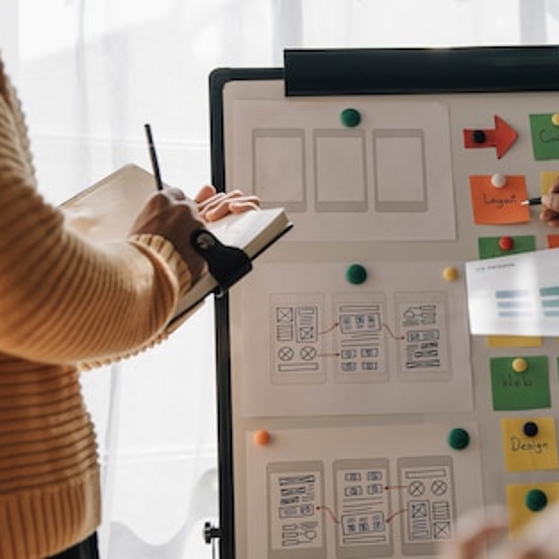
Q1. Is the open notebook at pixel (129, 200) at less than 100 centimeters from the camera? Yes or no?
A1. no

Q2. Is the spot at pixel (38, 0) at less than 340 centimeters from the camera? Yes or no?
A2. yes

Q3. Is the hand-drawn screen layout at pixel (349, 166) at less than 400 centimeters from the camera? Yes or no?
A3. yes

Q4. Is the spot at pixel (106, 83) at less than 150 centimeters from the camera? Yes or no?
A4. no

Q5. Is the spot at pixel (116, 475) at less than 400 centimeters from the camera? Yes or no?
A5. yes

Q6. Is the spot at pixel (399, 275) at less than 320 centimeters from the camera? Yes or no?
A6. yes

